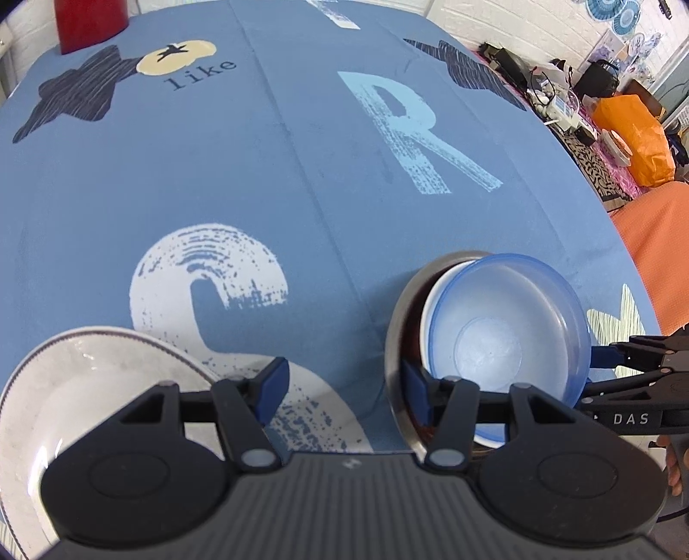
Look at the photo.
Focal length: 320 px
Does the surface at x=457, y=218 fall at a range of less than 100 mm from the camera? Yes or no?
no
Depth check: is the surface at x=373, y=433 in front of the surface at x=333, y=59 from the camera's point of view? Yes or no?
yes
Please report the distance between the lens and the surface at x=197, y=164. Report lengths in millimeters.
The photo places the surface at x=197, y=164 at a depth of 218 mm.
